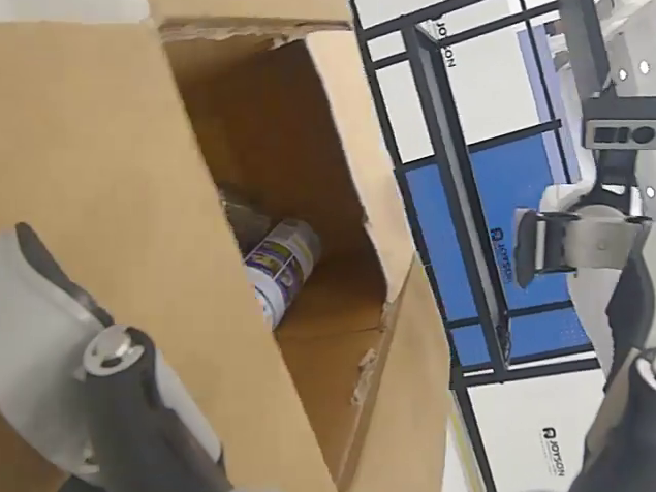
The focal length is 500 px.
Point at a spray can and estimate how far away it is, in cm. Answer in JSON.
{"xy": [279, 266], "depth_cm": 42.1}
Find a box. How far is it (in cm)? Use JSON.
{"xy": [104, 166], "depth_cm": 15.8}
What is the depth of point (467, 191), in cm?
124.8
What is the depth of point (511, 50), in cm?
299.7
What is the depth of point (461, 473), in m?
3.216
